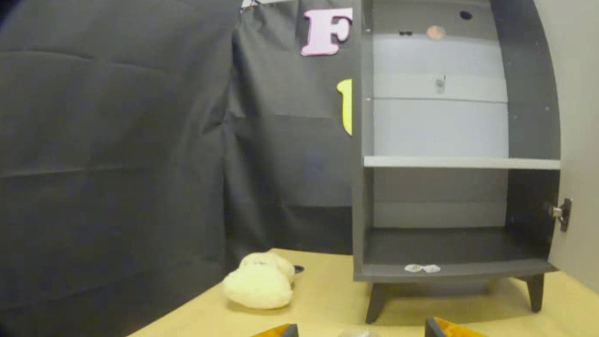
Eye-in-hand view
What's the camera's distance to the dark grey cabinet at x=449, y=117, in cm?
14.3 cm

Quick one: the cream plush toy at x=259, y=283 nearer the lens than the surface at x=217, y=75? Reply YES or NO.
YES

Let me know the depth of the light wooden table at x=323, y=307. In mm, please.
121 mm

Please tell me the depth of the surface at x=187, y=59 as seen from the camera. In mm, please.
246 mm

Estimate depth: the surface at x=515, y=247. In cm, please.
9.8 cm

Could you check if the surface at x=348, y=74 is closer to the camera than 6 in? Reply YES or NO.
NO

